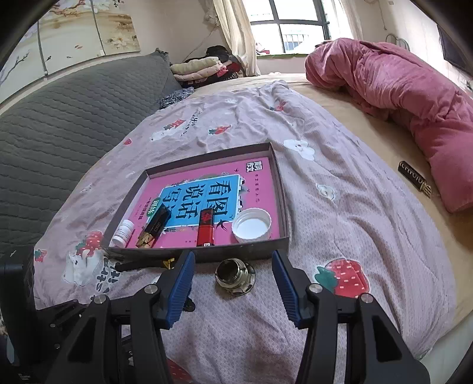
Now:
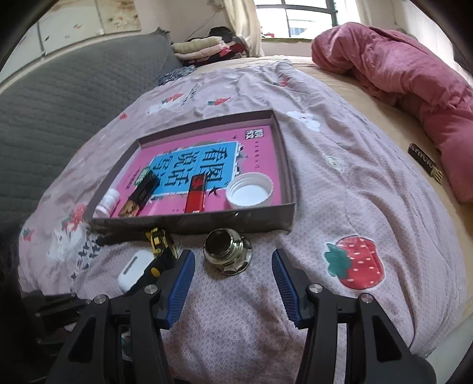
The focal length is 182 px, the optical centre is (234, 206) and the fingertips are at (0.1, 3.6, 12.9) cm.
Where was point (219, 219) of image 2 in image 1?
[227, 251]
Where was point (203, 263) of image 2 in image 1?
[215, 286]
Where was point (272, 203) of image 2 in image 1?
[271, 235]
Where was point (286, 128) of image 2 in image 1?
[283, 159]
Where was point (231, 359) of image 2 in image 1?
[241, 363]
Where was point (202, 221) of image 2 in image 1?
[213, 252]
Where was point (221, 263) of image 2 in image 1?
[231, 286]
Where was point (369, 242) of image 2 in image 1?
[354, 263]
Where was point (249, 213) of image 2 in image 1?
[252, 245]
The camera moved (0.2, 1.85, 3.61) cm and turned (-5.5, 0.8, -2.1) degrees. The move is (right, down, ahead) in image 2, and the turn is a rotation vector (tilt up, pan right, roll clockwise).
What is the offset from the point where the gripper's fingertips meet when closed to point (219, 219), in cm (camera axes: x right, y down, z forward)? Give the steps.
Match in image 1: (227, 251)
Lens distortion: small
Corrected for the turn = (227, 251) rotated by (5.5, -0.8, 2.1) degrees = (223, 233)
Parallax in y = 233 - 219 = 14 px
Pixels from centre = 233 - 206 = 27 px
Depth = (focal length × move down - pixels from centre × move ahead) / parallax = (182 × 1.85 - 27 × 3.61) / 14 = (336.7 - 97.47) / 14 = 239.23 / 14 = 17.1 cm
Right of the camera = (x - centre x) × depth / focal length = (219 - 234) × 17.1 / 182 = -1.4 cm
Down from the camera = (y - centre y) × depth / focal length = (219 - 206) × 17.1 / 182 = 1.2 cm
From the fingertips = (right, down, depth) - fingertips = (-1.4, 1.2, 17.1) - (0.1, 3.6, 12.9) = (-1.5, -2.4, 4.2) cm
Is that point where the fingertips would close? no
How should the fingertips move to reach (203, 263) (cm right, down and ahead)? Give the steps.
Match in image 1: (215, 286)
Lens distortion: small
Corrected for the turn = (215, 286) rotated by (5.5, -0.8, 2.1) degrees = (211, 265)
Parallax in x = 211 - 203 = 8 px, too small to triangulate
Depth ≈ 17.5 cm
Right of the camera ≈ -3.1 cm
Down from the camera ≈ 5.7 cm
From the fingertips = (right, down, depth) - fingertips = (-3.1, 5.7, 17.5) - (0.1, 3.6, 12.9) = (-3.2, 2.1, 4.6) cm
Is that point where the fingertips would close? no
